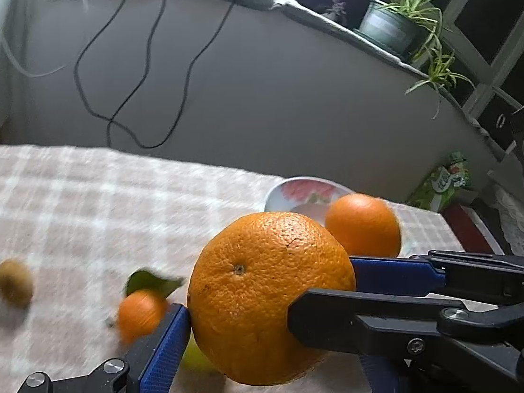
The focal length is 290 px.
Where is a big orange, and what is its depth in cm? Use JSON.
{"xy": [246, 278], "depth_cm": 9.9}
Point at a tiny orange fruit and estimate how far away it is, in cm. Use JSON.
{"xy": [359, 221], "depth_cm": 23.6}
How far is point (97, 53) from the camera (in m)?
0.35
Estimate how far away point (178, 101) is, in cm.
48.8
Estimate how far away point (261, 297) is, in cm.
9.5
